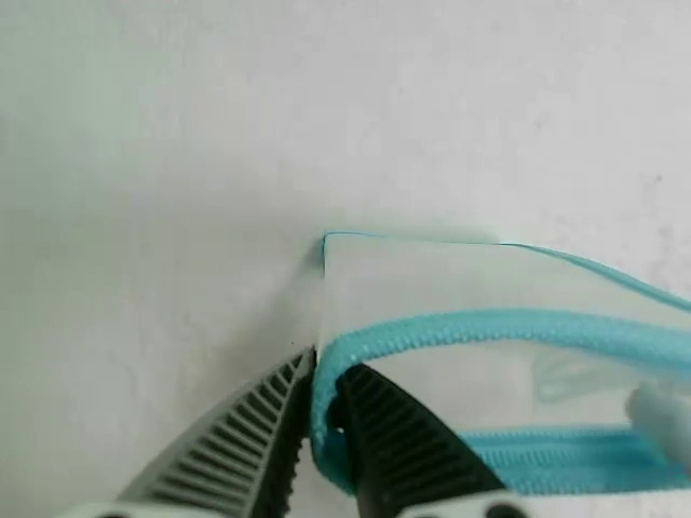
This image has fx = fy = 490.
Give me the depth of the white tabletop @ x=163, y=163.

10.5 in

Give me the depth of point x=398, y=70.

10.7 in

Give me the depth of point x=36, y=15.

10.1 in

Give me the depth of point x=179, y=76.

10.4 in

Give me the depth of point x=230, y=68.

10.5 in

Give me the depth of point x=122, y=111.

10.4 in

